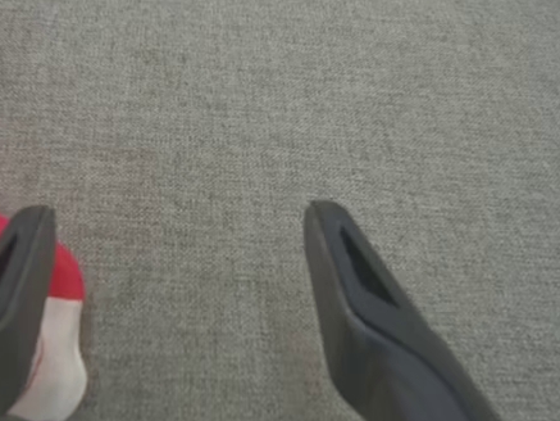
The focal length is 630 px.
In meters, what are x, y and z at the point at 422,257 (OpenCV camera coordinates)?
(0.033, 0.011, 0.153)

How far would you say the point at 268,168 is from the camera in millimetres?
160

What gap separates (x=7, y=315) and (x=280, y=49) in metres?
0.13

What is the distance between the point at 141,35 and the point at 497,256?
0.371 ft

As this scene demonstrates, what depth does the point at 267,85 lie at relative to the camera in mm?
177

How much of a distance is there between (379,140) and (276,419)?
0.08 meters

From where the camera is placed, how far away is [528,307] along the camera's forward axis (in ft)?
0.49

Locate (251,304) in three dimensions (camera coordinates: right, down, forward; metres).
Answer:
(-0.006, 0.020, 0.137)

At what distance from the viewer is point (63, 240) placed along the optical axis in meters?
0.14

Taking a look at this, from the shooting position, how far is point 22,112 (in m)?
0.15

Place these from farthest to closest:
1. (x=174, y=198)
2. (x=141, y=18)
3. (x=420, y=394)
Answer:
(x=141, y=18)
(x=174, y=198)
(x=420, y=394)

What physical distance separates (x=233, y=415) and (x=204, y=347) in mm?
15

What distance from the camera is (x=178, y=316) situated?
13.3 cm

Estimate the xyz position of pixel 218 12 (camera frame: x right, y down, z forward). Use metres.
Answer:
(-0.019, -0.061, 0.193)

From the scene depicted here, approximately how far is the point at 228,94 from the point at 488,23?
0.322 ft

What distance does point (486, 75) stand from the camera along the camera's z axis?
0.20 m

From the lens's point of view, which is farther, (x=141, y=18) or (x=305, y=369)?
(x=141, y=18)

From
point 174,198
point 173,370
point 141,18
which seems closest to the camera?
point 173,370

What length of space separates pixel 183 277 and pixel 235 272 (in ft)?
0.04

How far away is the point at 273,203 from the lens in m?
0.15

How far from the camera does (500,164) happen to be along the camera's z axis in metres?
0.18

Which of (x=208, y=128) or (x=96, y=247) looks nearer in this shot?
(x=96, y=247)

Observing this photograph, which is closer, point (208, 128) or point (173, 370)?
point (173, 370)
